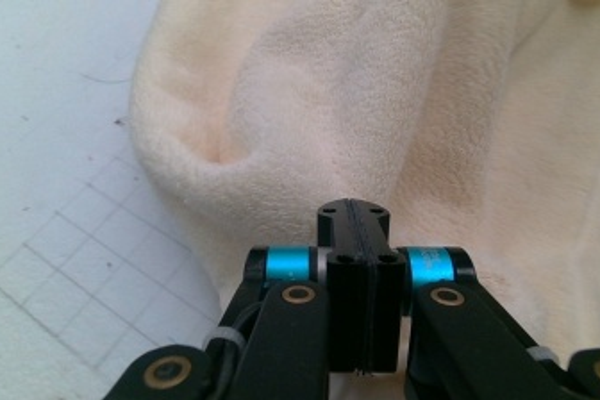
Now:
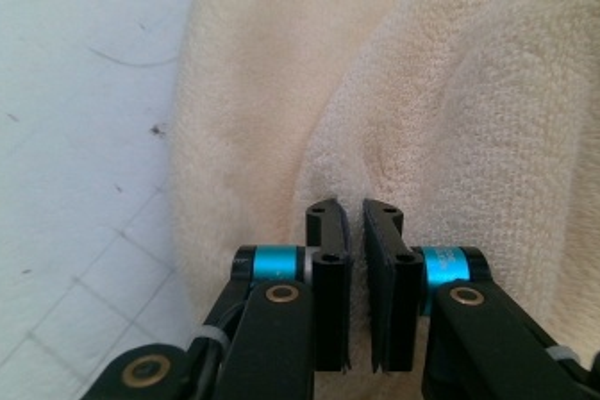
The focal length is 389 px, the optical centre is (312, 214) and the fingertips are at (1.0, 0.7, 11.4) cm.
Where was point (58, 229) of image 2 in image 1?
[48, 183]
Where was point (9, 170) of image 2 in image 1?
[19, 150]
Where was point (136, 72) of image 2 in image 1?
[109, 86]
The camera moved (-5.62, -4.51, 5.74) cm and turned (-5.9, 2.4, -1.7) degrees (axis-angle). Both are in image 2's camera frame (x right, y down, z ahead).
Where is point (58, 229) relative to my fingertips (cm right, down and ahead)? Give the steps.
Match in image 1: (48, 183)
Lens distortion: small
Corrected for the turn = (48, 183) rotated by (5.9, -2.4, 1.7) degrees = (21, 132)
Shift in y = 132 − 229 = -97 px
Pixels from centre = 132 − 214 = -82 px
Depth = (focal length × move down − pixels from centre × move ahead) ÷ shift = (389 × (-4.51) − (-82) × 5.74) ÷ (-97) = (-1754.39 − (-470.68)) ÷ (-97) = -1283.71 ÷ (-97) = 13.2 cm
Right of the camera = (x − centre x) × depth ÷ focal length = (58 − 312) × 13.2 ÷ 389 = -8.6 cm
Down from the camera = (y − centre y) × depth ÷ focal length = (229 − 214) × 13.2 ÷ 389 = 0.5 cm
Offset = (right, down, depth) − fingertips = (-8.6, 0.5, 13.2) − (1.0, 0.7, 11.4) = (-9.6, -0.2, 1.8) cm
Between the fingers? no
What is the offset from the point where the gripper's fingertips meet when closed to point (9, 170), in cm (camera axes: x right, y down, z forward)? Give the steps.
Match in image 1: (19, 150)
Lens distortion: small
Corrected for the turn = (19, 150) rotated by (5.9, -2.4, 1.7) degrees = (-12, 96)
Shift in y = 96 − 170 = -74 px
Pixels from centre = 96 − 214 = -118 px
Depth = (focal length × move down − pixels from centre × move ahead) ÷ shift = (389 × (-4.51) − (-118) × 5.74) ÷ (-74) = (-1754.39 − (-677.32)) ÷ (-74) = -1077.07 ÷ (-74) = 14.6 cm
Right of the camera = (x − centre x) × depth ÷ focal length = (9 − 312) × 14.6 ÷ 389 = -11.4 cm
Down from the camera = (y − centre y) × depth ÷ focal length = (170 − 214) × 14.6 ÷ 389 = -1.7 cm
Offset = (right, down, depth) − fingertips = (-11.4, -1.7, 14.6) − (1.0, 0.7, 11.4) = (-12.4, -2.4, 3.2) cm
Between the fingers? no
